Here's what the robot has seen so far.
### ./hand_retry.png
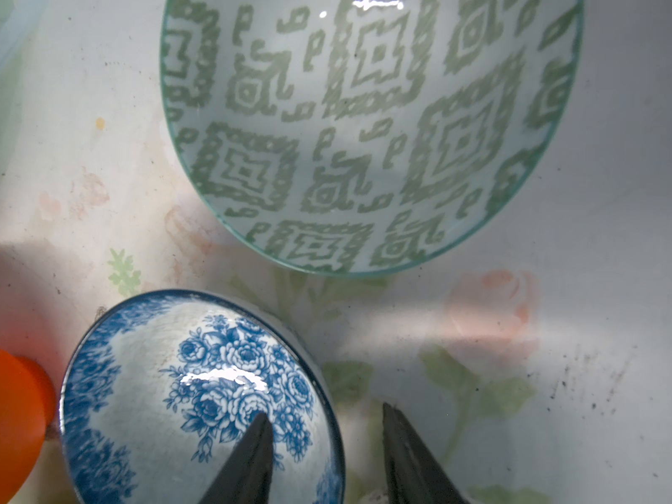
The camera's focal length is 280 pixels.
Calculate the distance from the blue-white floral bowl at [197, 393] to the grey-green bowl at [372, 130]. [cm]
15.5 cm.
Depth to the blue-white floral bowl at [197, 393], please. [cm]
14.8 cm.
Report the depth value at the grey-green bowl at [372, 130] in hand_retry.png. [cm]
13.1 cm.
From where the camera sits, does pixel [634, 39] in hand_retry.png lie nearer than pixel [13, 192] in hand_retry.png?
Yes.
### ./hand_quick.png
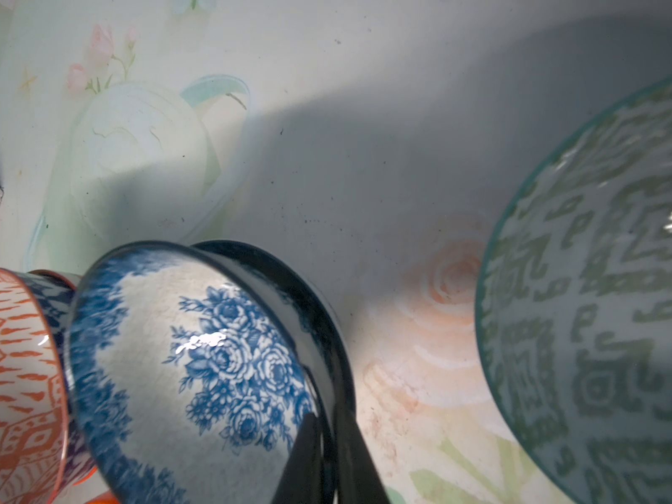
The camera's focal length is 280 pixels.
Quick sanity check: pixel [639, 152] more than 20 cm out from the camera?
No.
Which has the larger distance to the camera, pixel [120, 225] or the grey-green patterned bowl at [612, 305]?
Pixel [120, 225].
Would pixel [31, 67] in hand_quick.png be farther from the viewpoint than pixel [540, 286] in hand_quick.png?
Yes.
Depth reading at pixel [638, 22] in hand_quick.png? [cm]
12.3 cm.
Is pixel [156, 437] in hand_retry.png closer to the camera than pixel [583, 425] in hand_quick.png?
No.
